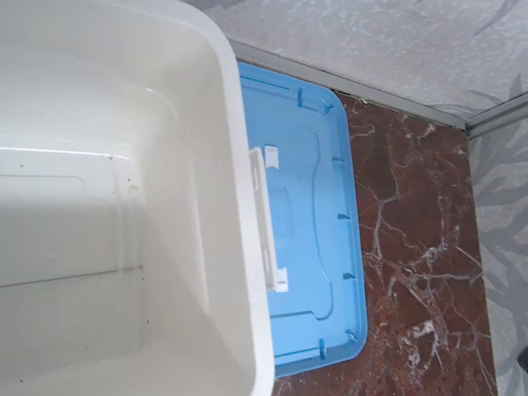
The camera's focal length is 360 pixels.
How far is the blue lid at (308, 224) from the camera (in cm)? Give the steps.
Physical size: about 34.2 cm
Edge pixels: (291, 77), (325, 365)
Size in pixels = sqrt((325 - 291)^2 + (365 - 77)^2) = 290 px
Distance = focal length * physical size / size in pixels = 360 * 34.2 / 290 = 42.5 cm
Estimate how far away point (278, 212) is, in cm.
43.0
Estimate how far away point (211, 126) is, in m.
0.231
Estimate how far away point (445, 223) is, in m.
0.617
